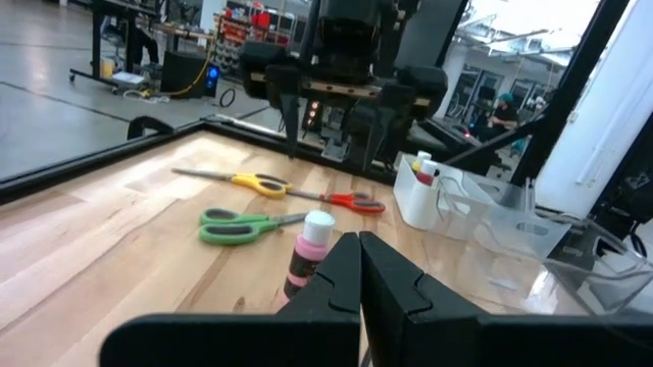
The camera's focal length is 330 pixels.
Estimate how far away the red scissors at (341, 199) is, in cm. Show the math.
Real span ≈ 17.5 cm
Edges: (286, 192), (384, 206)
Span in the image = sqrt((384 - 286)^2 + (206 - 192)^2) = 99 px
Distance from the camera = focal length * real span / span in the image = 330 * 17.5 / 99 = 58.3 cm
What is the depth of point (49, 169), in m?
0.403
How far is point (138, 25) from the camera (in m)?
3.703
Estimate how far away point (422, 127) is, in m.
1.212
